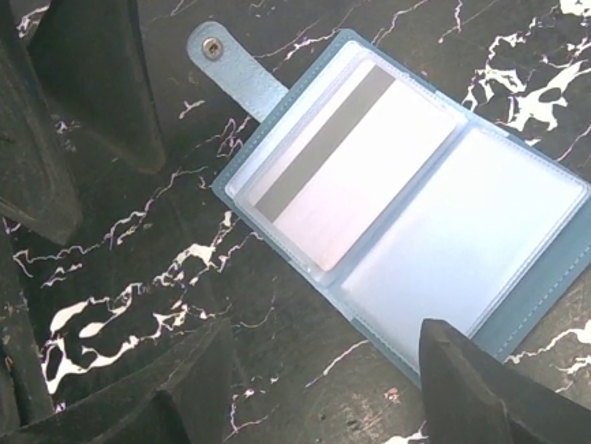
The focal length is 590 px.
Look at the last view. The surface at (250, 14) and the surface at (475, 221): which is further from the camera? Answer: The surface at (250, 14) is further away.
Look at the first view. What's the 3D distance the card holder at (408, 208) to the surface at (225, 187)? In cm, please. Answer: 9.2 cm or so.
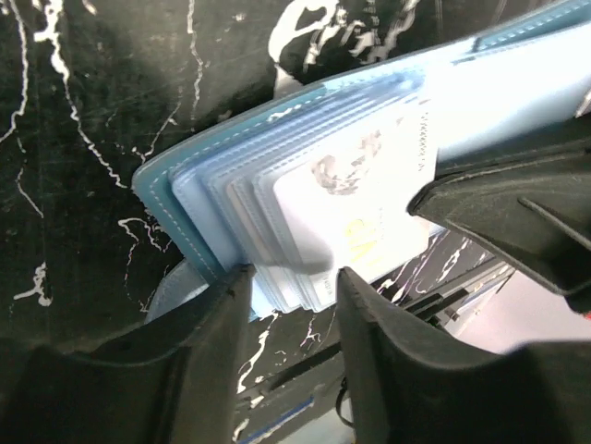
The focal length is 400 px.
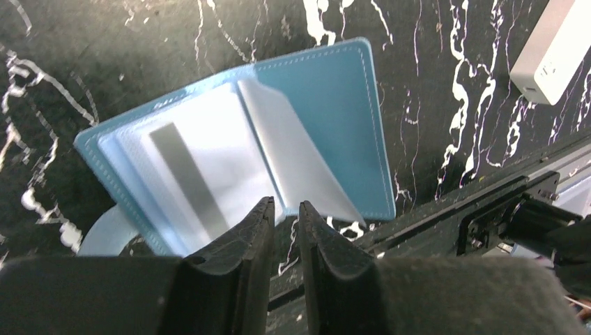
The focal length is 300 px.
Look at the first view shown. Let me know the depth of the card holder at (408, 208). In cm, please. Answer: Close to 25.1 cm.
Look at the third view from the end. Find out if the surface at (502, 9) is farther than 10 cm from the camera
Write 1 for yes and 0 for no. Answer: 1
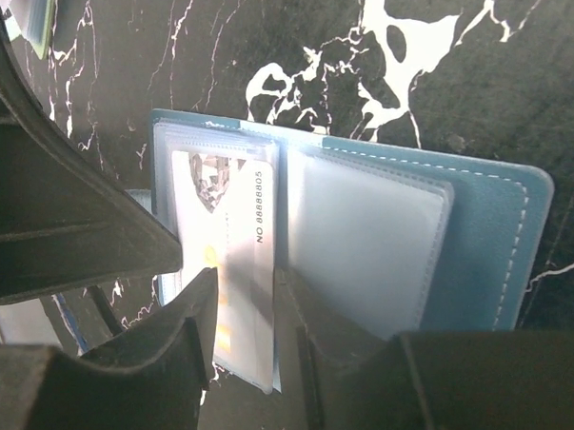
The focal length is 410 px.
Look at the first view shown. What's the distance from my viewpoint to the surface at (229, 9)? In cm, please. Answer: Close to 33.3 cm.
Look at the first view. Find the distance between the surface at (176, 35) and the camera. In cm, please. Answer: Roughly 34.1 cm.
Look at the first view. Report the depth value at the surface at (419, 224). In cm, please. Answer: The surface at (419, 224) sits about 24.6 cm away.
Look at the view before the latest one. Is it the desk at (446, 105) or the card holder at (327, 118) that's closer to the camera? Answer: The card holder is closer to the camera.
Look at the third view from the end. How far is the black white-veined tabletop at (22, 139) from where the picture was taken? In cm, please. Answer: Maybe 8.1 cm.
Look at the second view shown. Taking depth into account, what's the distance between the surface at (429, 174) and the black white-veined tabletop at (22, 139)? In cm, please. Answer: It comes to 11.6 cm.
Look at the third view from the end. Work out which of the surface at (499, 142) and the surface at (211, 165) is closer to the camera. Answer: The surface at (211, 165) sits closer.
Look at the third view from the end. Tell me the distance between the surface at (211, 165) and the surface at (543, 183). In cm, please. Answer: Close to 11.0 cm.
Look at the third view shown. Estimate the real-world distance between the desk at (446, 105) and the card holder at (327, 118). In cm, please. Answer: They're about 16.7 cm apart.
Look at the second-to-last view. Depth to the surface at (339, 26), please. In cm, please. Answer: It's 19.1 cm away.
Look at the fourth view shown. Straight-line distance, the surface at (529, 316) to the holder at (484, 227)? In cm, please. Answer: roughly 2.3 cm
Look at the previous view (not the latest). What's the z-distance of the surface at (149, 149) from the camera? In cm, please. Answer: About 14.5 cm.
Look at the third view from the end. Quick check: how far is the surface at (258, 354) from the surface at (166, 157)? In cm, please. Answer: Just about 15.1 cm.
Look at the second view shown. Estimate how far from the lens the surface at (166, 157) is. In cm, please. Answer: It's 10.3 cm away.
